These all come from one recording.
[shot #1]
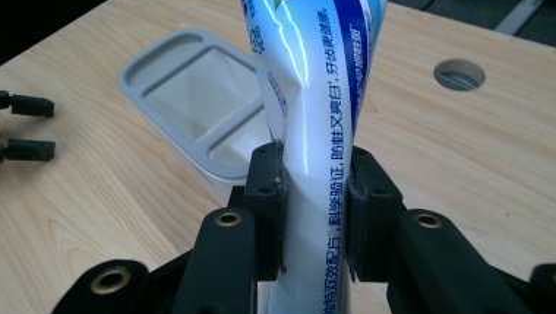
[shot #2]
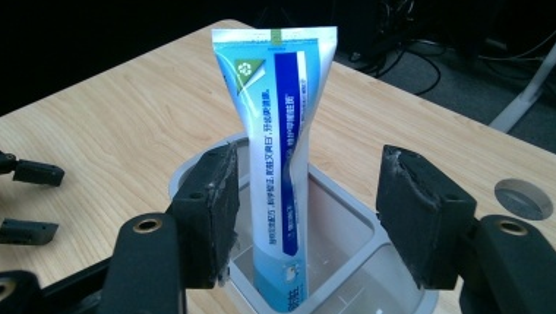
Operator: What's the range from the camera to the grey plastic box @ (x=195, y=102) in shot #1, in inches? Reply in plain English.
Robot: The depth is 8.3 inches.
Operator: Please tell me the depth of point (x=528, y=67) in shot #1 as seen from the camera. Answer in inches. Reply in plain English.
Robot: Estimated at 12.6 inches.
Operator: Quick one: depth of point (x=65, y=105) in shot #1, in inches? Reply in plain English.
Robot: I'd estimate 15.8 inches.
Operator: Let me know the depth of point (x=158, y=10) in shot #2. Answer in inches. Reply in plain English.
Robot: Around 30.3 inches.
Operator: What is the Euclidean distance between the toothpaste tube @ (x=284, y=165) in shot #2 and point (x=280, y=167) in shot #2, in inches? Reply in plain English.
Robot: About 0.1 inches apart.
